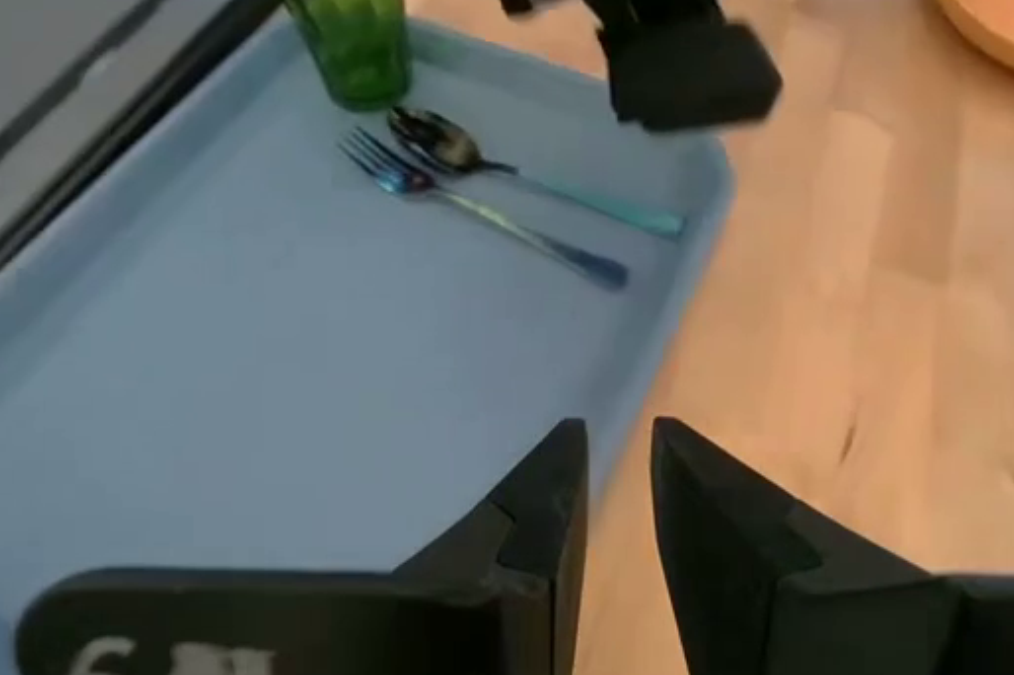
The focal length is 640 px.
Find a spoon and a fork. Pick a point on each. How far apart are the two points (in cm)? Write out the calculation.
Spoon: pixel (433, 137), depth ≈ 43.5 cm
Fork: pixel (401, 178), depth ≈ 42.3 cm
Offset in the image plane ≈ 3.6 cm
Depth offset = 43.5 - 42.3 = 1.2 cm
Straight-line distance = √(offset in the image plane² + depth offset²) = √(3.6² + 1.2²) = 3.8 cm
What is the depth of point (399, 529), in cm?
31.7
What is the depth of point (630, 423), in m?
0.346
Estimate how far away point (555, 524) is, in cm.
6.9
